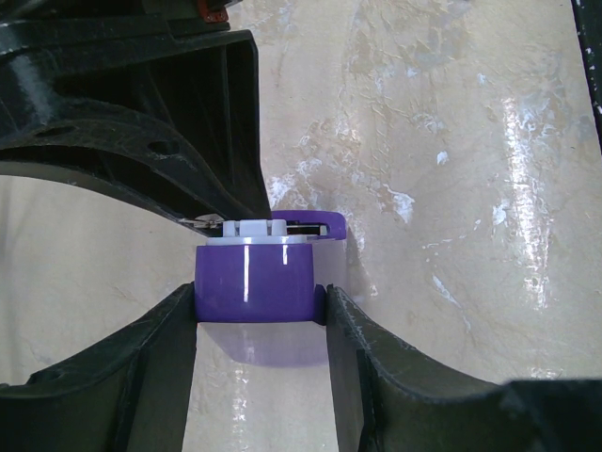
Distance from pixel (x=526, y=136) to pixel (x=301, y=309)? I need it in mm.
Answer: 268 mm
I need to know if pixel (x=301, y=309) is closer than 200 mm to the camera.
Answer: yes
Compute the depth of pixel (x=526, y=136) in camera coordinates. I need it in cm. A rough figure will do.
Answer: 31 cm
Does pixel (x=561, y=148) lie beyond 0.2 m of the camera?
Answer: yes
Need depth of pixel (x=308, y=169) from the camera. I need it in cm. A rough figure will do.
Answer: 34 cm
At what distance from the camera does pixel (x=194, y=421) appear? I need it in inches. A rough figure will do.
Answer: 13 in
